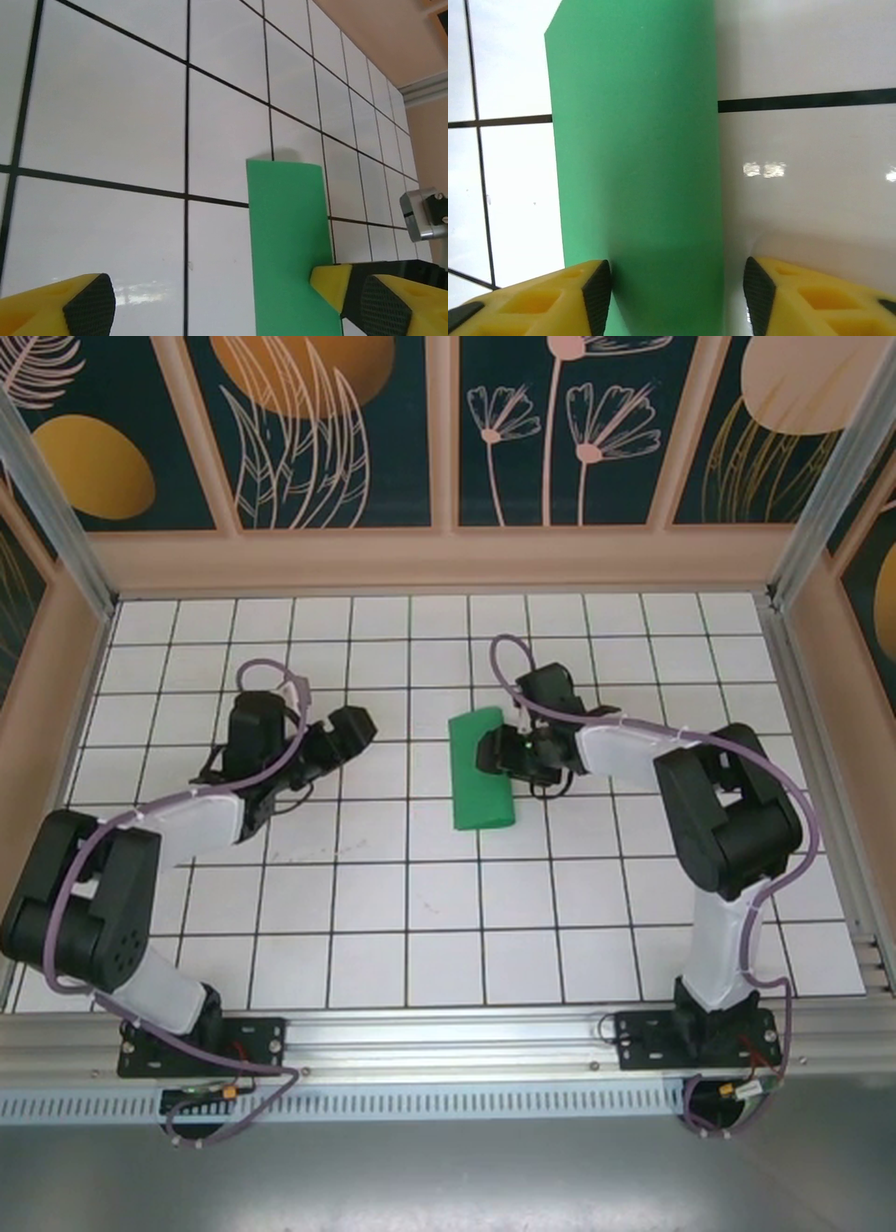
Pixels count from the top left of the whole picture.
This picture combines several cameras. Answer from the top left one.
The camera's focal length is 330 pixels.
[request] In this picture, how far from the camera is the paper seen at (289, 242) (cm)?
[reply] 28.6 cm
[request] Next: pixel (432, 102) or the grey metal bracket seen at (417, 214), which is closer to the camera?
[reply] The grey metal bracket seen at (417, 214)
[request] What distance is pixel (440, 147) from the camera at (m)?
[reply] 0.706 m
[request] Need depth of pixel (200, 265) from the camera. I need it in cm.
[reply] 21.6 cm
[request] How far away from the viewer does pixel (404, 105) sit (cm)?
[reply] 70.0 cm
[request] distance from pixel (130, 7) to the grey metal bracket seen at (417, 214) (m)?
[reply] 0.265 m
